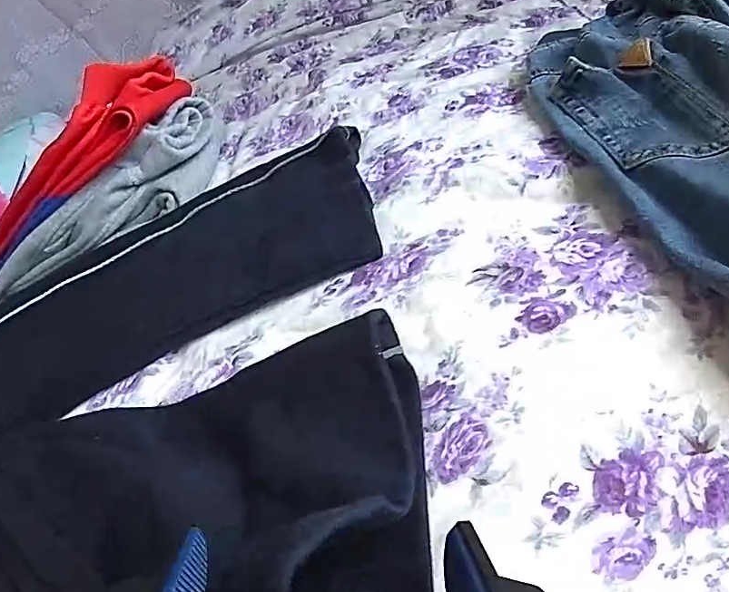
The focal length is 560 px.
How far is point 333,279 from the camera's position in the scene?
273mm

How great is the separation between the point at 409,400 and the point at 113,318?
232 millimetres

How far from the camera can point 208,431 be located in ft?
0.688

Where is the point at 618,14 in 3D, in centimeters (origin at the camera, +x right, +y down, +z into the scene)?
(16.7, -19.2, 30.9)

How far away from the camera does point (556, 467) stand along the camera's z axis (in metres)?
0.145

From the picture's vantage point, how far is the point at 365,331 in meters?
0.204

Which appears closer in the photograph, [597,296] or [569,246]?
[597,296]

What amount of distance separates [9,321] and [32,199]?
106 mm

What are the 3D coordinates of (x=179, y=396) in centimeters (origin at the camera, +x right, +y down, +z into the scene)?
(-9.0, 4.7, 25.8)

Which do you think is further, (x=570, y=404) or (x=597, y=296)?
(x=597, y=296)

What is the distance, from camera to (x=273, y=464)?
0.601ft

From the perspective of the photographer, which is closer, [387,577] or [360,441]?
[387,577]

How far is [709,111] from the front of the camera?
0.659 ft

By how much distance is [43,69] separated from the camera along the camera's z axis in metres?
0.823

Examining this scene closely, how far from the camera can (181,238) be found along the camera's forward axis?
1.197 ft

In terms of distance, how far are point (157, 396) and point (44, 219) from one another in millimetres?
251

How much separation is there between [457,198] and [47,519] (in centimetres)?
24.4

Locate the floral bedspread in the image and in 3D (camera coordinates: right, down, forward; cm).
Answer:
(595, 412), at (6.9, 3.2, 15.3)
